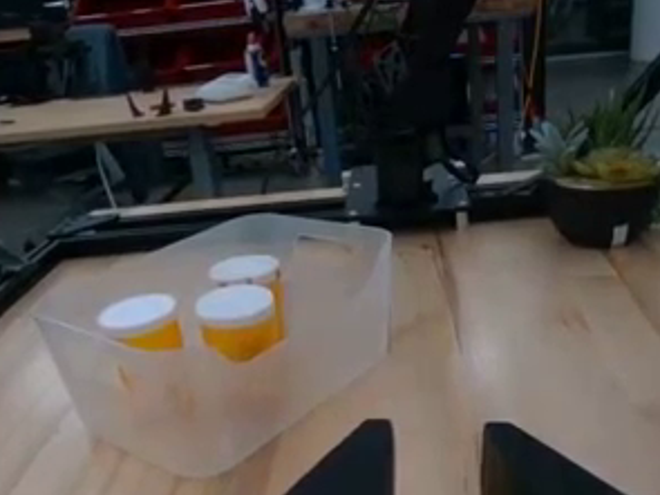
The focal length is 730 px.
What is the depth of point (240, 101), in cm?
213.3
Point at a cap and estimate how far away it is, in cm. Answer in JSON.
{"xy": [251, 269], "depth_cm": 46.8}
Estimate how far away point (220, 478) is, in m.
0.391
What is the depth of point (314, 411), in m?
0.445
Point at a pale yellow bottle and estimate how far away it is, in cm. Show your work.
Pixel: (236, 310)
Endpoints: (202, 329), (275, 317)
Size in the image = sqrt((275 - 202)^2 + (329 - 317)^2) = 74 px
True size: about 4.2 cm
Distance = focal length * true size / size in the image = 730 * 4.2 / 74 = 41.4 cm
